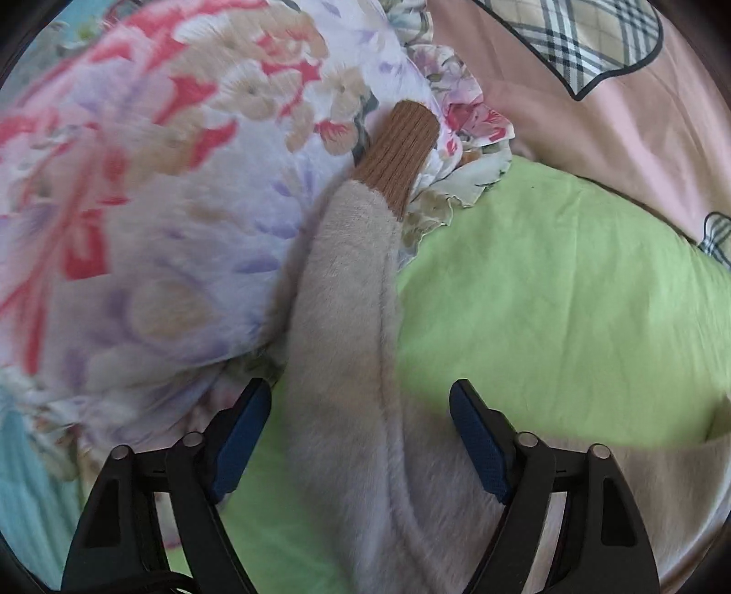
### Find the floral quilt. Give the pixel, then the depth in centimetres. Return JSON.
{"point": [160, 206], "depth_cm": 7.1}

### What's the z-distance of the spot at pixel (371, 241) from the camera in centimetres? Return JSON.
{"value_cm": 11.9}

